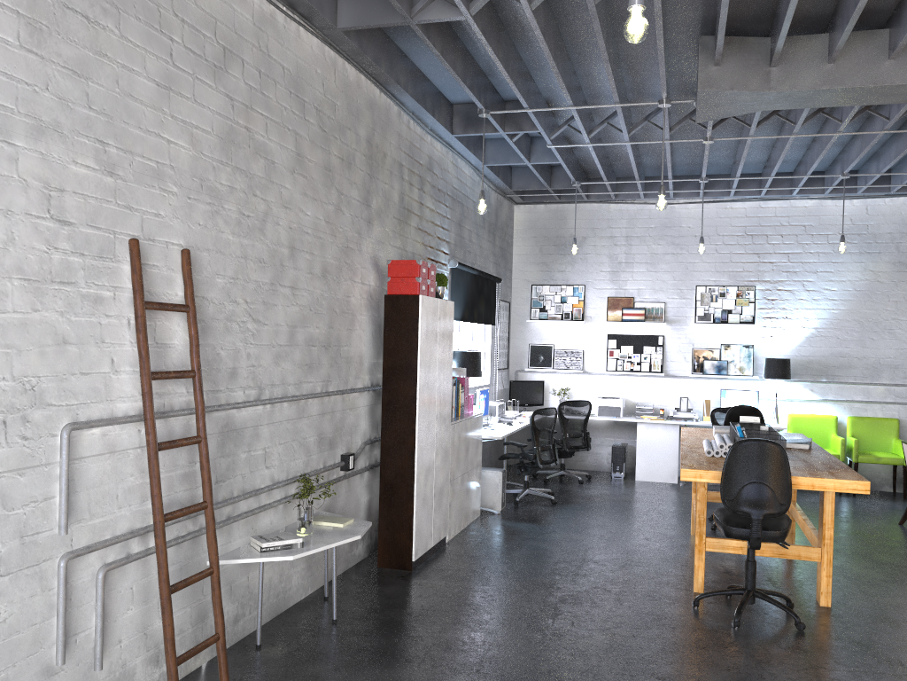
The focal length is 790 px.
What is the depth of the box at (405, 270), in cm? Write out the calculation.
Endpoints: (387, 268), (428, 269)
Actual size ≈ 30.7 cm
Size in the image = √((428 − 387)² + (269 − 268)²) = 41 px
Depth = focal length × actual size ÷ size in the image = 790 × 30.7 ÷ 41 = 591.5 cm
